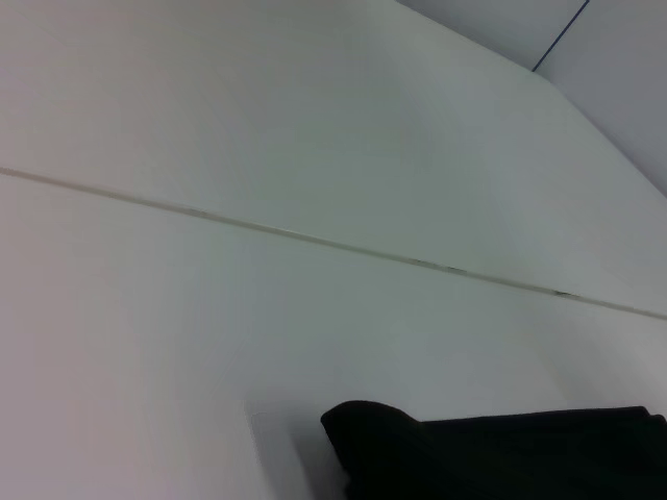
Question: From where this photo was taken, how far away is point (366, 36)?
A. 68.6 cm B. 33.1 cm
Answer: A

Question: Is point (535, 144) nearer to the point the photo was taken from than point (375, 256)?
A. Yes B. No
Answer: B

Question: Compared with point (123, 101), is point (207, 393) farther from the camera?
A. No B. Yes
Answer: A

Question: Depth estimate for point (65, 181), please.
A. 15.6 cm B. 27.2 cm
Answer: B

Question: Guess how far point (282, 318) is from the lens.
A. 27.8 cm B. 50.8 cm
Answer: A

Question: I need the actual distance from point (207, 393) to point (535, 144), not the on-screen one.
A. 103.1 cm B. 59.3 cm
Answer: B

